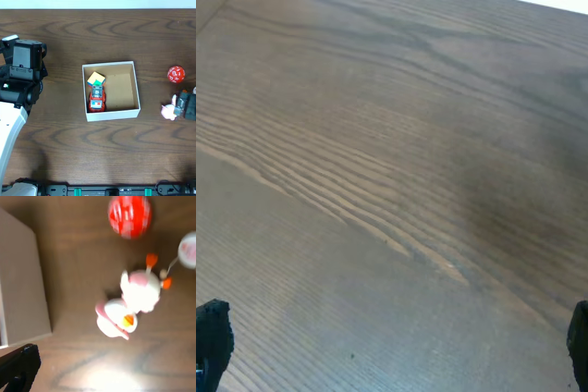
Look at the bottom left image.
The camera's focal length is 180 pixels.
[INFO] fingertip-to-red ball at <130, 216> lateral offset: 0.4 in to the right
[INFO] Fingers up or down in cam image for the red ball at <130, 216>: Up
